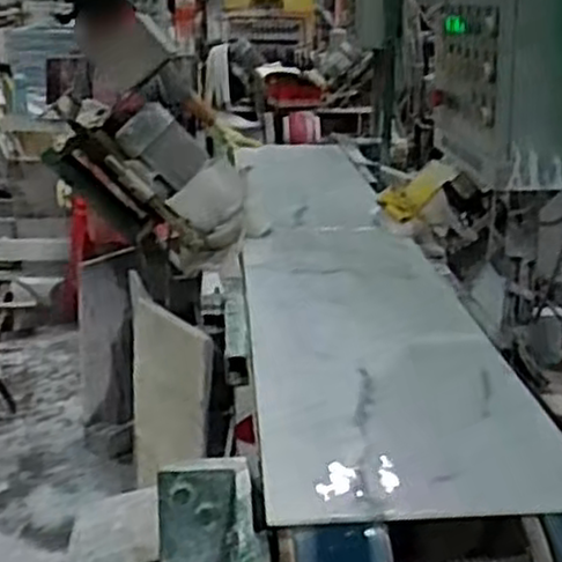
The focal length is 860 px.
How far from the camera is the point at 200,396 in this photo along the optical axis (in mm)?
1826

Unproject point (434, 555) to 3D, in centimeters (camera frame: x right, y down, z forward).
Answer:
(25.6, 45.8, 144.9)

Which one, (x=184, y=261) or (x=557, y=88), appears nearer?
(x=557, y=88)

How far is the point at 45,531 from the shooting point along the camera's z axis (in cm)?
231.0

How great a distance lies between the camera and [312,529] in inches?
42.40

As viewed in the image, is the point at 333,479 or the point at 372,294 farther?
the point at 372,294

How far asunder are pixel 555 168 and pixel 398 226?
1.07 metres

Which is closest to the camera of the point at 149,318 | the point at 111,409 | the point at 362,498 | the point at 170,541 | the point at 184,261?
the point at 362,498

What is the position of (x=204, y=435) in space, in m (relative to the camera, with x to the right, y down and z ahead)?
(-0.160, 0.322, 1.833)

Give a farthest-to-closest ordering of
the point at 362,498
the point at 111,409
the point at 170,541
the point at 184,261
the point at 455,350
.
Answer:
the point at 111,409 > the point at 184,261 > the point at 455,350 > the point at 170,541 > the point at 362,498

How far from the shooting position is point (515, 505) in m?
1.12

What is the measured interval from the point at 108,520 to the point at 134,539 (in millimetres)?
140

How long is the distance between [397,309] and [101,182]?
3.152ft

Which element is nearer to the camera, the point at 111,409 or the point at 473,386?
the point at 473,386

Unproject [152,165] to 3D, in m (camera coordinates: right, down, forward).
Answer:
(-0.324, -0.290, 2.182)

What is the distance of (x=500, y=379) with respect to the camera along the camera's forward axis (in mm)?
1422

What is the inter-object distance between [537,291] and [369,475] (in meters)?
0.69

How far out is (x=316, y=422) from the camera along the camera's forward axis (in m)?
1.33

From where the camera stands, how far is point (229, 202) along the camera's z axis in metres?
2.23

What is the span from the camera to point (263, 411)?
1.35 meters

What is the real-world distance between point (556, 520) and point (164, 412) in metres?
1.02

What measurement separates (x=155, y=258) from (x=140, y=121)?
0.39 metres

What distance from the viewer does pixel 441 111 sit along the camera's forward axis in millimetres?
1496
